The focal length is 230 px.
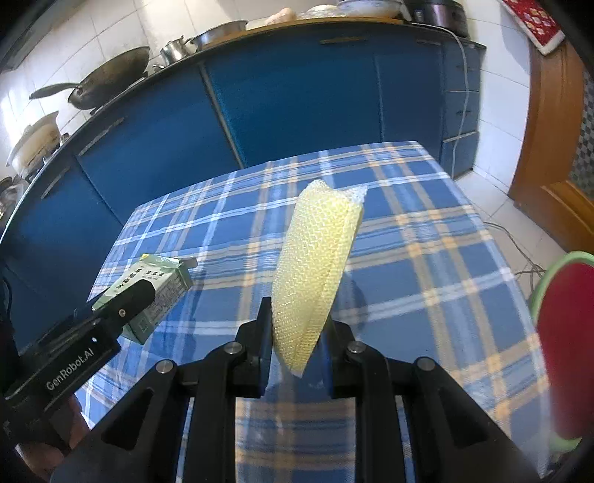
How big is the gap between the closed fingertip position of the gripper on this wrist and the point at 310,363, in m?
0.050

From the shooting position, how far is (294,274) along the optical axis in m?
0.095

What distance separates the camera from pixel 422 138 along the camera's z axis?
2.394 feet

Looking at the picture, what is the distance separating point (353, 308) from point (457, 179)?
127.5 cm

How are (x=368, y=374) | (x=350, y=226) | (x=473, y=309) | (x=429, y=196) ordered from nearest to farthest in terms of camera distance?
1. (x=368, y=374)
2. (x=350, y=226)
3. (x=473, y=309)
4. (x=429, y=196)

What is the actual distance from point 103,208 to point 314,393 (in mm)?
643

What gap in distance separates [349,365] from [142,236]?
1.231 ft

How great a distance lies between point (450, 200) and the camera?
0.681ft

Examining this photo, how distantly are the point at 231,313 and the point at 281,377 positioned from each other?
0.074 metres

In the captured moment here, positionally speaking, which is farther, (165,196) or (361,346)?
(165,196)

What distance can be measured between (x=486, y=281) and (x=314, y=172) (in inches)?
9.74

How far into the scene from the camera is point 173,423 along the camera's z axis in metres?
0.046

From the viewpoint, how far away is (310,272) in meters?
0.089

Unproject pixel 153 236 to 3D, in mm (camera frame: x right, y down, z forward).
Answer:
(-221, -14, 308)

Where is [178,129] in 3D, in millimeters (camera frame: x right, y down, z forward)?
(-269, -272, 431)

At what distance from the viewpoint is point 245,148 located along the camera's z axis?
1.749ft

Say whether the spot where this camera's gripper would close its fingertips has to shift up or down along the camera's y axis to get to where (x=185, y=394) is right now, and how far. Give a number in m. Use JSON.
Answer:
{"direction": "down", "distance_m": 0.017}

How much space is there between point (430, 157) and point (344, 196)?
0.277 metres

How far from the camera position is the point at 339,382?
0.212ft

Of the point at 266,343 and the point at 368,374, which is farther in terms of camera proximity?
the point at 266,343

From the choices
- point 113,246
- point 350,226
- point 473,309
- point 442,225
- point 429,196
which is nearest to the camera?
point 350,226

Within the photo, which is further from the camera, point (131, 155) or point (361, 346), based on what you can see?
point (131, 155)

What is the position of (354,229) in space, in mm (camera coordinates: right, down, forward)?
(22, -6, 83)

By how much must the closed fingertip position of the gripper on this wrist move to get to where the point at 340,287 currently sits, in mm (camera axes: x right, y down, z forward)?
(36, -3, 51)

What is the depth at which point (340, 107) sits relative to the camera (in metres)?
0.547

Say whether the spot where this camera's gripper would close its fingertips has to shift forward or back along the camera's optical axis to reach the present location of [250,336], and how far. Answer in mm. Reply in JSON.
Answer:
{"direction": "back", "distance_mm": 43}

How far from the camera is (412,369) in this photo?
0.212ft
